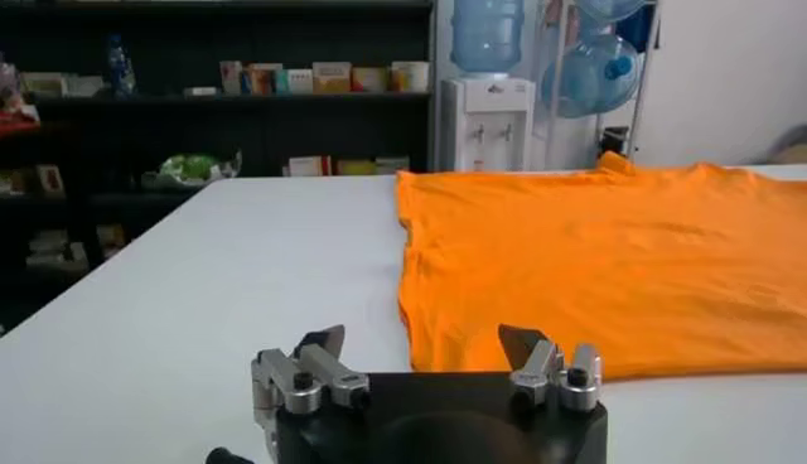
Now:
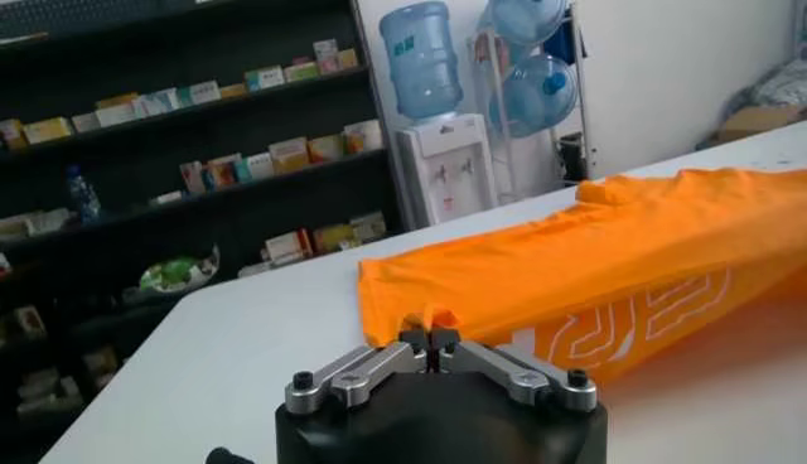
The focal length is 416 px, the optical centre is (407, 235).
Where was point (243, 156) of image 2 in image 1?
[285, 68]
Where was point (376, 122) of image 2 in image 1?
[425, 65]
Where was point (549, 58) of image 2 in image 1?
[619, 40]
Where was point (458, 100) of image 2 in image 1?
[514, 61]
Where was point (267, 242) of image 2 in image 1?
[291, 160]
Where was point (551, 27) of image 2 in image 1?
[631, 7]
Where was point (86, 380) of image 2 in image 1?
[95, 249]
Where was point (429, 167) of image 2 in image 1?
[468, 123]
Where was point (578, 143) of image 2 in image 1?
[622, 137]
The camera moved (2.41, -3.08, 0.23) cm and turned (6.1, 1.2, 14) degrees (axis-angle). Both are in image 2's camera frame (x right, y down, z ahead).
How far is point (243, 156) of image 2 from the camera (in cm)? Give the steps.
Same point in image 1: (285, 68)
Lens distortion: small
Corrected for the turn = (285, 68) rotated by (-6.1, -1.2, -14) degrees = (249, 150)
Disparity in x = 249 - 243 = 6 px, too small to triangulate
Depth: about 179.9 cm
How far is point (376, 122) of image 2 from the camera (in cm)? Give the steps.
Same point in image 1: (425, 65)
Lens distortion: small
Corrected for the turn = (425, 65) rotated by (-6.1, -1.2, -14) degrees = (381, 116)
Disparity in y = 116 - 122 = -6 px, too small to triangulate
Depth: about 159.6 cm
